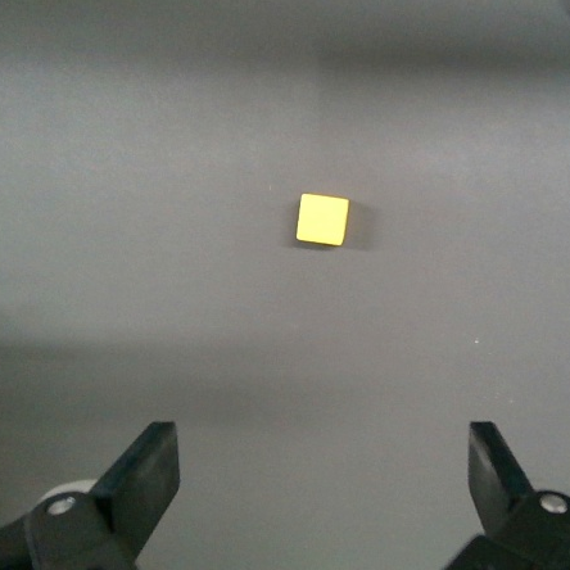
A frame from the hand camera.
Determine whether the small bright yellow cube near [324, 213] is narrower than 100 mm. yes
